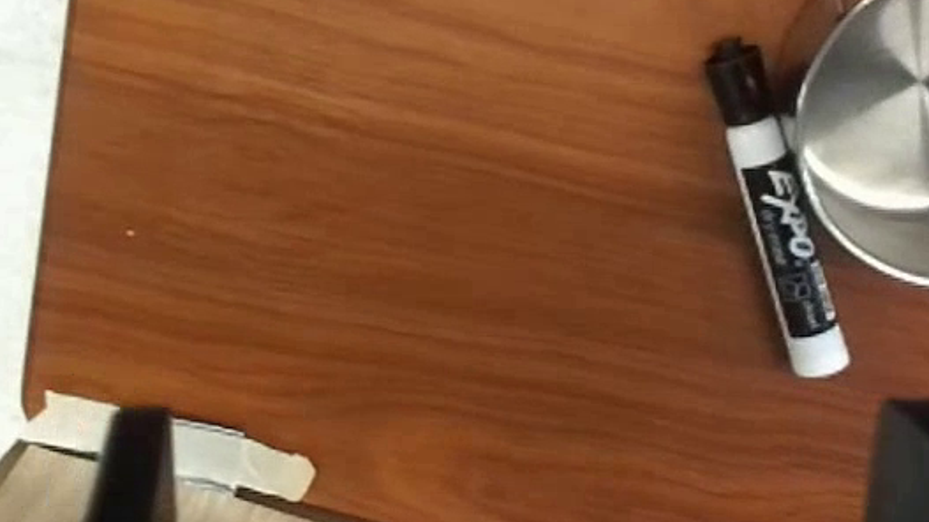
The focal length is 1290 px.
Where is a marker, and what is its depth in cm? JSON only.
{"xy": [762, 156], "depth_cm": 43.5}
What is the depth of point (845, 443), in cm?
48.0
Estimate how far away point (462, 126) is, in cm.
47.1
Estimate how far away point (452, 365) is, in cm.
50.3
